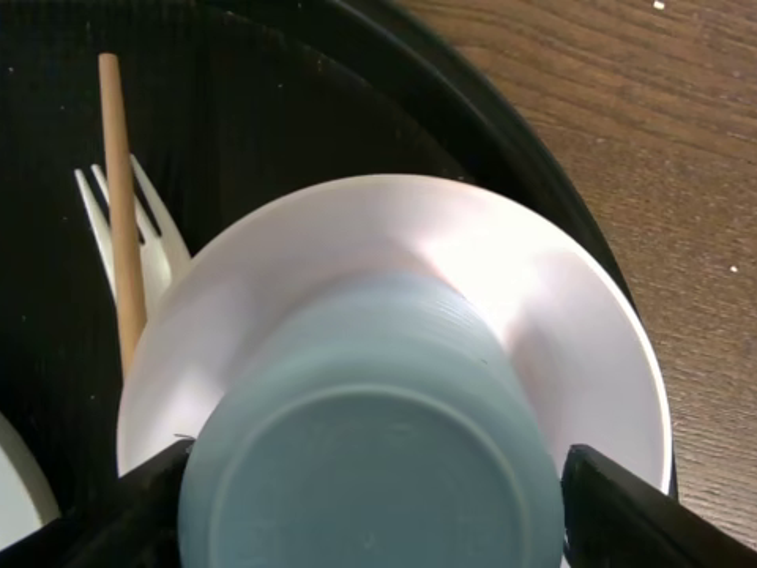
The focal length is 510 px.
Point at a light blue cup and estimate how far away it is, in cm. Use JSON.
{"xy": [371, 464], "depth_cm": 7.2}
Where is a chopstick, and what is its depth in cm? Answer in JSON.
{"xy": [131, 316], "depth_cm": 14.3}
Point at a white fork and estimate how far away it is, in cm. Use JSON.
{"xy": [163, 250], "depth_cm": 14.8}
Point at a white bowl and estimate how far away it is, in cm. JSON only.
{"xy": [352, 227], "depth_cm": 11.2}
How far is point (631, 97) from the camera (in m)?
0.161
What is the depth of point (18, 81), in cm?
15.6
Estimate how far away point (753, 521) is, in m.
0.161
